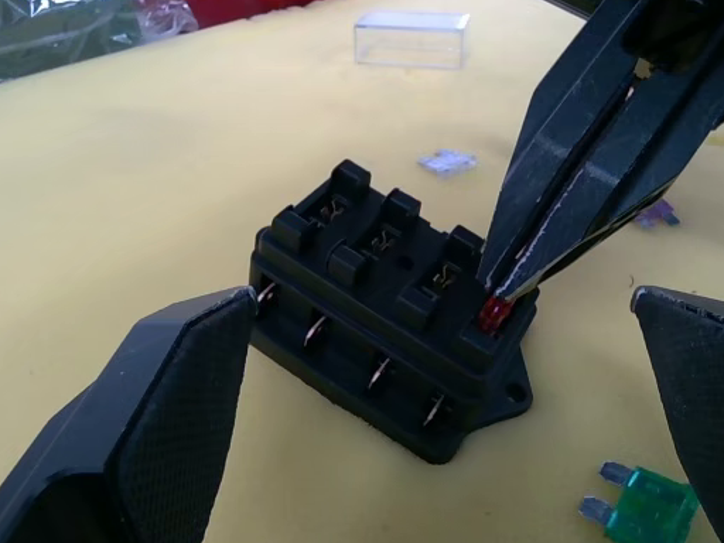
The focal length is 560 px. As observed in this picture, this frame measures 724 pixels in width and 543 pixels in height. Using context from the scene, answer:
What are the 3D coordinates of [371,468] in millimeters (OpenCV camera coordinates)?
(2, 44, 124)

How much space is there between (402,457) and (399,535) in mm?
18

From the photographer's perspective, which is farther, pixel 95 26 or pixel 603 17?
pixel 95 26

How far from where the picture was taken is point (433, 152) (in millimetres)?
244

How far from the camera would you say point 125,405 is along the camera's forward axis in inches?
2.48

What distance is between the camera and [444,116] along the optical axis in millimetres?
274

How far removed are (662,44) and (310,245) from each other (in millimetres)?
93

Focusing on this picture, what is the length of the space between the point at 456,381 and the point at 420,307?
0.059 ft

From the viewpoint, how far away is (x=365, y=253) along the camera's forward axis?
0.455 feet

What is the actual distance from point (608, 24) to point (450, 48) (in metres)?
0.241

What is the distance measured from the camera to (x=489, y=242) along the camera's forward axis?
4.59 inches

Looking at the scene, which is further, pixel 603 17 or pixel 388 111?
pixel 388 111

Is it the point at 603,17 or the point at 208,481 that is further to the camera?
the point at 603,17

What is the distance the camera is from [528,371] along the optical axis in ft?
0.464

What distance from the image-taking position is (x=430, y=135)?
0.258 meters

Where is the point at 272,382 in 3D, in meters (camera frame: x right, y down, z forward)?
(-0.023, 0.028, 0.145)

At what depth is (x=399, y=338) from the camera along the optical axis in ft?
0.410
